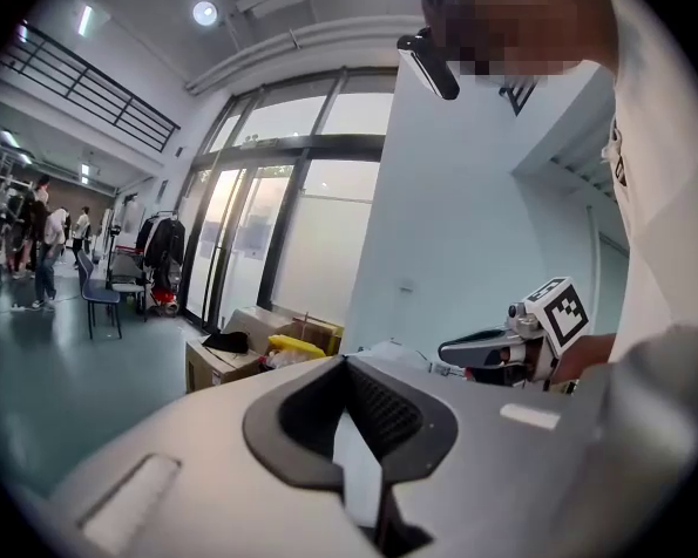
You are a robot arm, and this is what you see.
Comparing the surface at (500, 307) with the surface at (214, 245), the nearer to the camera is the surface at (500, 307).
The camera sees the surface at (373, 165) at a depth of 5.5 ft.
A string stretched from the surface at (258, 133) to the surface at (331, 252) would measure 7.6 ft.
